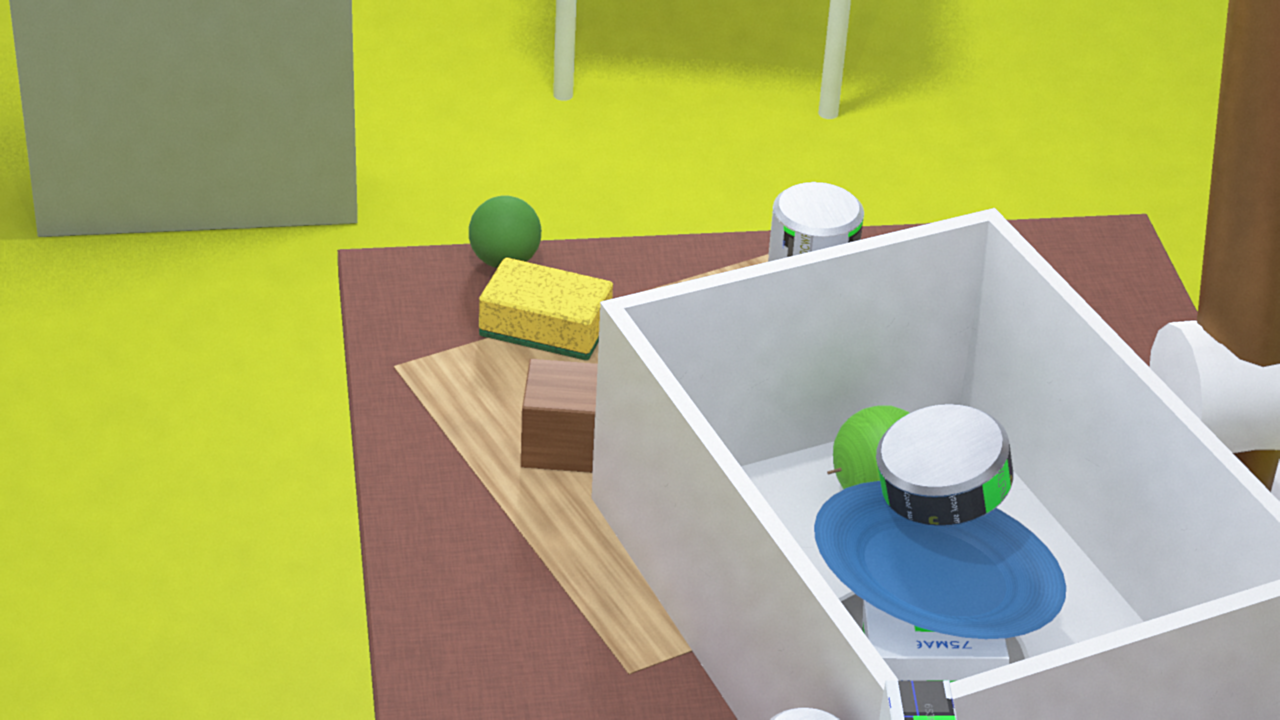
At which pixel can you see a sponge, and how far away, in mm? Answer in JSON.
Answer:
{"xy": [543, 308], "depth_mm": 1870}

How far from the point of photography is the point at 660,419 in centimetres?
160.5

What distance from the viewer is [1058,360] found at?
1708 mm

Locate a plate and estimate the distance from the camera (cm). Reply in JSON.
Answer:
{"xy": [941, 567], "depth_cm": 159.9}

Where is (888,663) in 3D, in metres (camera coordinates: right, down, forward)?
(0.150, 0.183, 1.534)

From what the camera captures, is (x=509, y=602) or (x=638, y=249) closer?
(x=509, y=602)

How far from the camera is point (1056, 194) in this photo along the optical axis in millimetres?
3490

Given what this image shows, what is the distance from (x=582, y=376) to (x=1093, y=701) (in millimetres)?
482

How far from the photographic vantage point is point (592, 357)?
6.185 ft

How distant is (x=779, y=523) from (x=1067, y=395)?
1.005 feet

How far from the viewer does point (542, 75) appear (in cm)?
367.1

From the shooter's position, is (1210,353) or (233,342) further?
(233,342)

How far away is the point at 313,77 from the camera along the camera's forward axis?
10.518ft

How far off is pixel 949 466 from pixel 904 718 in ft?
0.987

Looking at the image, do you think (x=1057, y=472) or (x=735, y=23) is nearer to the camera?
(x=1057, y=472)

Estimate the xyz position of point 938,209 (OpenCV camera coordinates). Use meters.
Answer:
(0.406, -0.205, 3.448)

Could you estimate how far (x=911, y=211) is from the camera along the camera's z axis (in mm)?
3441

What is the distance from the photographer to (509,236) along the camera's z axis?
6.337ft

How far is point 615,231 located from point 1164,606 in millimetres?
1787
